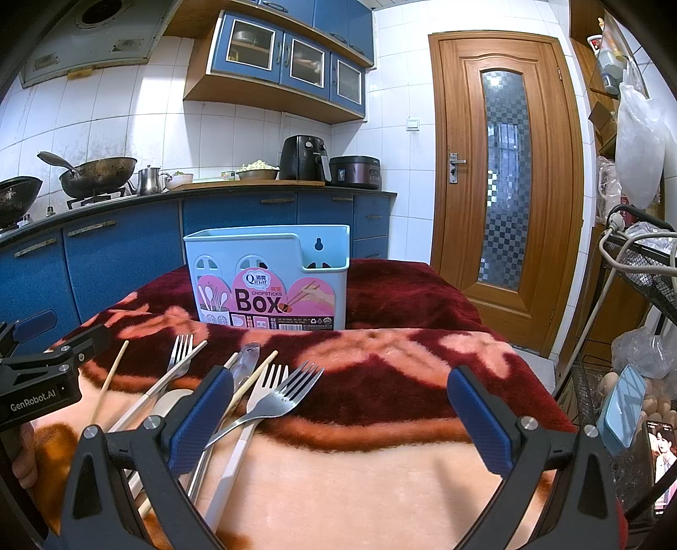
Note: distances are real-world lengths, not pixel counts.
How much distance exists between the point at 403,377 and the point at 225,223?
76.3 cm

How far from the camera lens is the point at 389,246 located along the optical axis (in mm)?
1641

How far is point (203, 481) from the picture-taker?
10.2cm

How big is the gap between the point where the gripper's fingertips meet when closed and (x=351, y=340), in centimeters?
12.8

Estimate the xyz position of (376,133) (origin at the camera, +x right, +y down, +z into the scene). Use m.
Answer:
(0.243, -1.040, 1.449)

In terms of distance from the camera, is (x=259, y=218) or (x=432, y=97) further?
(x=432, y=97)

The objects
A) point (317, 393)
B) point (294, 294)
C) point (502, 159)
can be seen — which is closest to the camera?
point (317, 393)

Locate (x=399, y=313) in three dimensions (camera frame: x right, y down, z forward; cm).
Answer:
(7.8, 2.6, 33.5)

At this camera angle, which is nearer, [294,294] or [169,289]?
[294,294]

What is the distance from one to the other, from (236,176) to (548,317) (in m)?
1.847

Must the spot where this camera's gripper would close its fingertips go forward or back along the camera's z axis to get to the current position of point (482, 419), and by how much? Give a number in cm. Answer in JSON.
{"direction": "back", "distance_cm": 5.6}

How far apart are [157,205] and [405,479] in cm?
79.4

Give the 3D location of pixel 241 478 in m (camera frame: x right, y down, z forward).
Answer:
(-0.054, 0.102, 0.109)

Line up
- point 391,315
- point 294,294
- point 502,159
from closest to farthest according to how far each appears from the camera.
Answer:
point 294,294 < point 391,315 < point 502,159

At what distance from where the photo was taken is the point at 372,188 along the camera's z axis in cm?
143.4

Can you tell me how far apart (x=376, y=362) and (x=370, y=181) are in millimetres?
1381

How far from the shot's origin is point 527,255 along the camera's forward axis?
1112 millimetres

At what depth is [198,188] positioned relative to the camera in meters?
0.630

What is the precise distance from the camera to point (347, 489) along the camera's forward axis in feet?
0.353

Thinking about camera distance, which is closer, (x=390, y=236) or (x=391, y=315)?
(x=391, y=315)

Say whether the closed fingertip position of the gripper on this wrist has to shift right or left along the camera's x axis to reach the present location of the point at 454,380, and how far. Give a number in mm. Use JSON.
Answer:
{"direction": "right", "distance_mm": 49}

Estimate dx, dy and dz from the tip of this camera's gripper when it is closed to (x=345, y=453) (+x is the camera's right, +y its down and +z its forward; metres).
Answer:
(0.002, 0.057, 0.002)

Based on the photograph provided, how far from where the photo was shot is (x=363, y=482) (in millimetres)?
111

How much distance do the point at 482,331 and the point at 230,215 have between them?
78.3 centimetres

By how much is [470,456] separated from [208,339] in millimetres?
255

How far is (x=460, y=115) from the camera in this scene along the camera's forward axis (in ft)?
3.586

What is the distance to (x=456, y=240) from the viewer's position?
1.356 m
